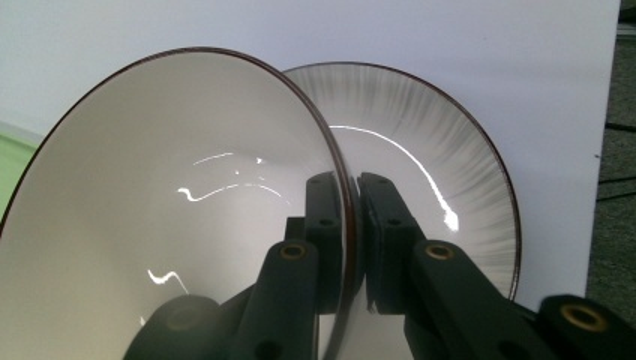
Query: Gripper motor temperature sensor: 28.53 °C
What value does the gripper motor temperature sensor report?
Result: 28.53 °C
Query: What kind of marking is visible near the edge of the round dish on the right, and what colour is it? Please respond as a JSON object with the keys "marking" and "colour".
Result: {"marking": "streaks", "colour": "grey"}
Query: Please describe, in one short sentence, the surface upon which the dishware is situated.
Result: The dishware is on a smooth, pale, whitish surface.
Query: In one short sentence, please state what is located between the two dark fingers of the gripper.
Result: The rim of the dish on the left is between the two gripper fingers.
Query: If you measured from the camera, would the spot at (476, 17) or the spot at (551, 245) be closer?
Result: The spot at (551, 245).
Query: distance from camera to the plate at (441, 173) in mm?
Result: 163 mm.
